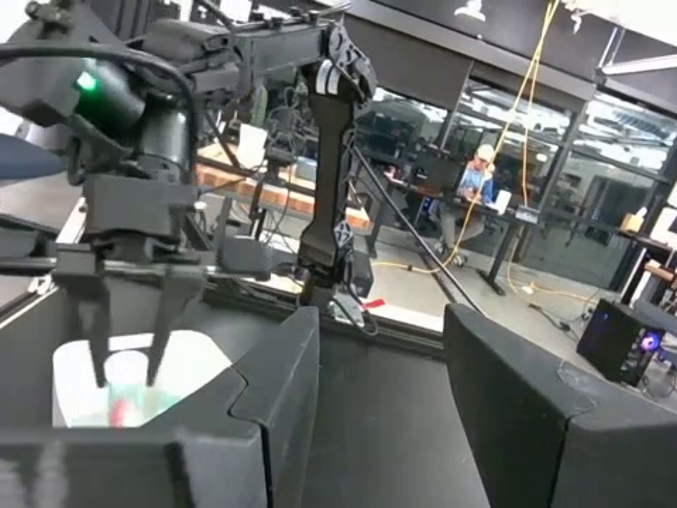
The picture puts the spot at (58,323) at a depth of 54.2 cm.
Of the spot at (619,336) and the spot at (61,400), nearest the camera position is the spot at (61,400).
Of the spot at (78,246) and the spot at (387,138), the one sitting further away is the spot at (387,138).
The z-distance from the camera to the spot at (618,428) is 5.4 cm.
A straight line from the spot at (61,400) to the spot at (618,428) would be 39.3 cm long.
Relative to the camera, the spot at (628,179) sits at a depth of 480.1 cm.
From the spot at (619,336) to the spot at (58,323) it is 339.7 cm.
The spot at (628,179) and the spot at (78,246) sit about 561.9 cm from each other.
